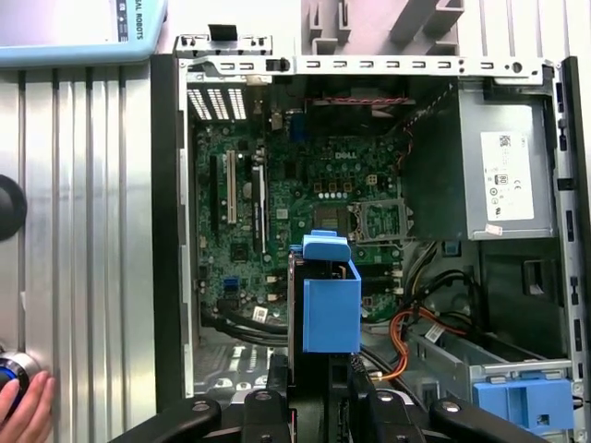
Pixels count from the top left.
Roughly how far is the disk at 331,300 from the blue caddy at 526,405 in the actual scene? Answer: 27 centimetres
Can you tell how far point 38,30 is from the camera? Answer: 43 centimetres
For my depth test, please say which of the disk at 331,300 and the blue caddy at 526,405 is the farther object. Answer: The blue caddy
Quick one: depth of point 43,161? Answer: 44 centimetres
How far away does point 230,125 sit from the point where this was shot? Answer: 44 centimetres
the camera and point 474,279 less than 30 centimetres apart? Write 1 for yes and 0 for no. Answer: 0
